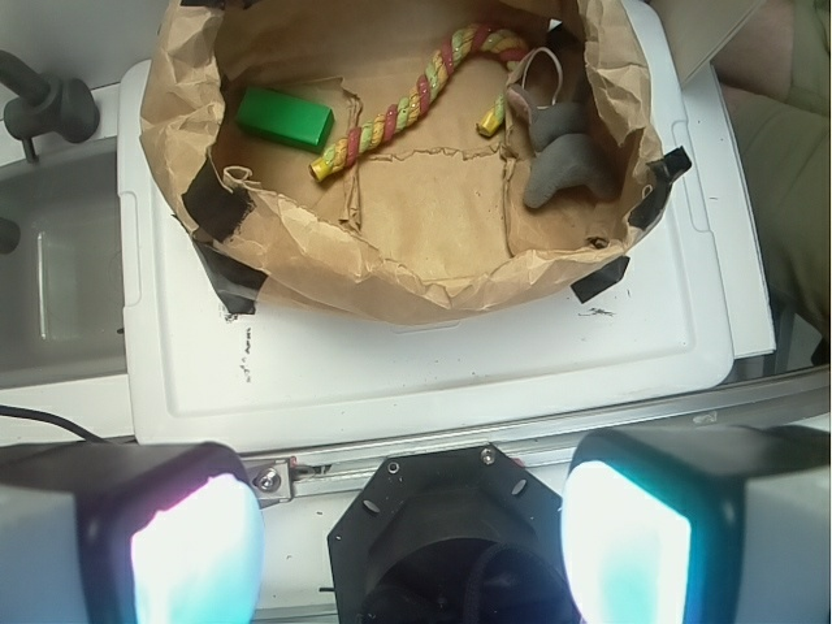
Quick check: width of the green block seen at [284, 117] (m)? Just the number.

0.033

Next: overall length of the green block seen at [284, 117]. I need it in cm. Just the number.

6.4

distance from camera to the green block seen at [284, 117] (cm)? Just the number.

28.4

